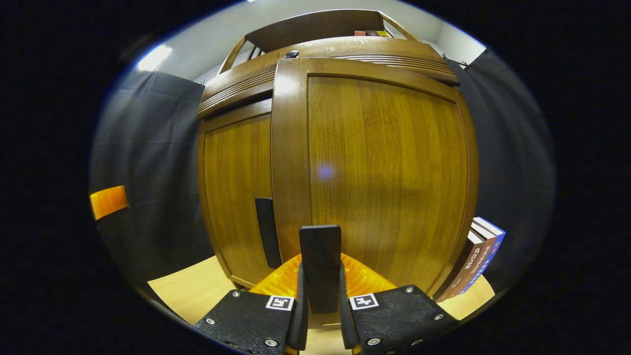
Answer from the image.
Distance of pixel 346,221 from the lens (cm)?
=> approximately 17.8 cm
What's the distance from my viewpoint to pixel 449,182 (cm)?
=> approximately 16.0 cm
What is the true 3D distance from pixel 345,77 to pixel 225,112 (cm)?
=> approximately 26.3 cm
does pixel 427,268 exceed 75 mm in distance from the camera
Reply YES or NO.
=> YES
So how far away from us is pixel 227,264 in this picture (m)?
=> approximately 0.337 m
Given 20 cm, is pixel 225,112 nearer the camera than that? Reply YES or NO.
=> NO
